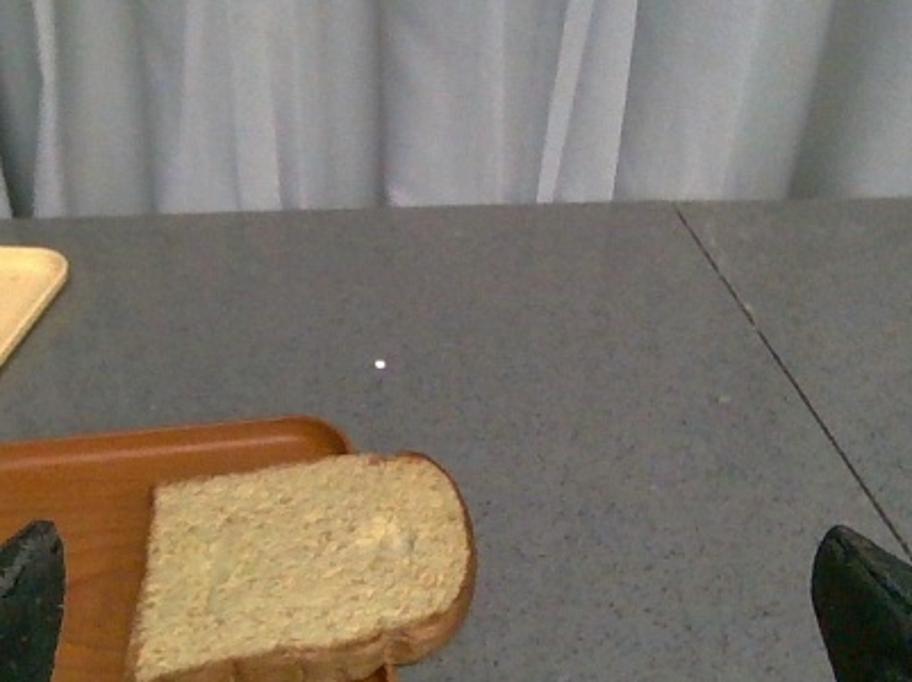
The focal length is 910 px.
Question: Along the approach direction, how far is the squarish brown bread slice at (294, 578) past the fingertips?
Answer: Still 7.8 in.

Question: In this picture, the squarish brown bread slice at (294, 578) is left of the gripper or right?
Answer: Easy: left.

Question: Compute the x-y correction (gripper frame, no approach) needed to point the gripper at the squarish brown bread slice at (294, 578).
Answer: The gripper should go 1.5 in left and 7.8 in down.

